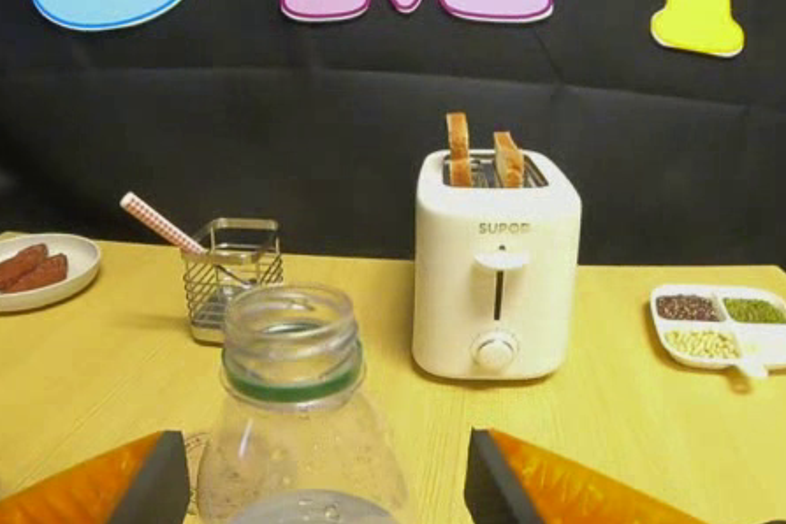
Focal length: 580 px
Which side of the image would the white toaster move toward on its way to the striped straw, the left or the right?
left
In the image, is the striped straw up or down from the divided snack tray at pixel 767,340?
up
Considering only width, is the white toaster narrow enough to pass between fingers opened to 7 centimeters? Answer yes or no.
no
Camera stays still; the divided snack tray at pixel 767,340 moves. Right or left to be horizontally centred?
left
Image-space vertical direction needed to move the divided snack tray at pixel 767,340 onto the white toaster: up or down?
up
